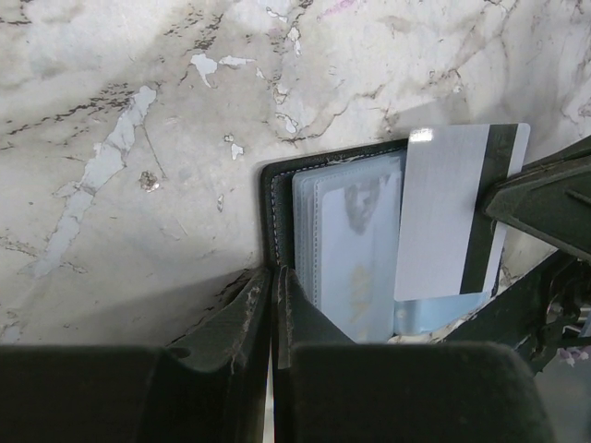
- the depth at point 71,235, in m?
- 0.109 metres
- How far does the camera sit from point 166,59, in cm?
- 11.3 centimetres
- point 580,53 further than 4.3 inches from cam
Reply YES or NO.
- YES
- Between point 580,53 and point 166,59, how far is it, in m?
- 0.287 metres
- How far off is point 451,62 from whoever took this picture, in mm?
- 190 millimetres
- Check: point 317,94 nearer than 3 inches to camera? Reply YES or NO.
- NO
